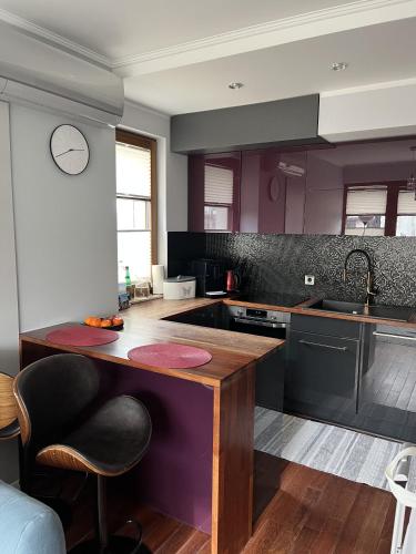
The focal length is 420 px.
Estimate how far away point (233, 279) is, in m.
3.85
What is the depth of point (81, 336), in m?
2.22
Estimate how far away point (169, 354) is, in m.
1.90
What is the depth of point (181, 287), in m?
3.51
